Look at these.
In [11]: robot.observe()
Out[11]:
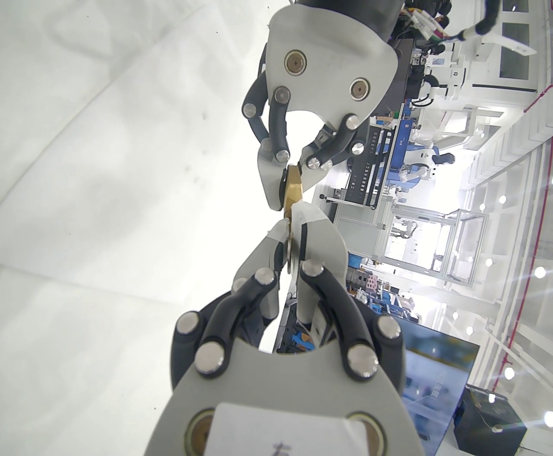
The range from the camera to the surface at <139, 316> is nine inches.
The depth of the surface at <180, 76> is eight inches.
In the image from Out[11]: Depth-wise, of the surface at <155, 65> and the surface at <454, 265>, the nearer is the surface at <155, 65>.
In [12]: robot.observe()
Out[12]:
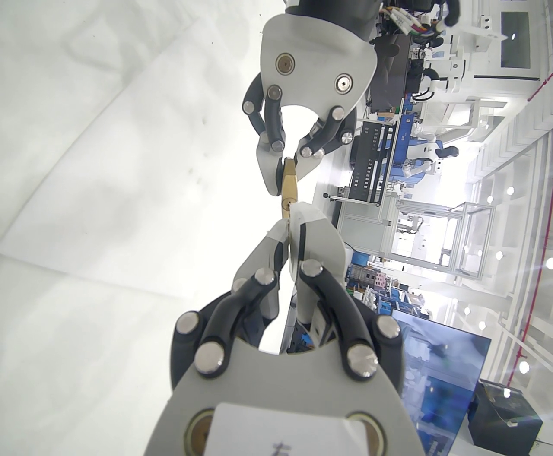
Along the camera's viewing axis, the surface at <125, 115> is seven inches out.
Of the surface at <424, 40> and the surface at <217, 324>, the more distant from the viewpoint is the surface at <424, 40>.
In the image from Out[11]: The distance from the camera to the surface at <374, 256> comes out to one hundred sixteen inches.
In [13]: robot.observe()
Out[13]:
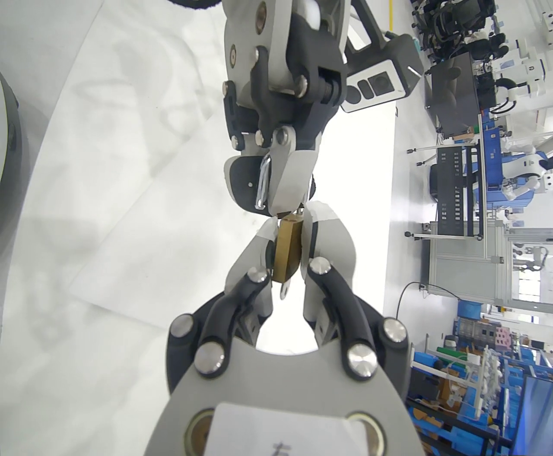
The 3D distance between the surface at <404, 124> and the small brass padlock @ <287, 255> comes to one hundred twenty-six inches.
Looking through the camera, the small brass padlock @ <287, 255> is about four inches away.
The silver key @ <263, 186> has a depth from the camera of five inches.
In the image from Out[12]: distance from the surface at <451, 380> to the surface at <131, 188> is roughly one hundred one inches
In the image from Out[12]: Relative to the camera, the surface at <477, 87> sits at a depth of one hundred ninety-six inches.
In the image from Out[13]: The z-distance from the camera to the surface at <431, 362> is ninety-one inches.
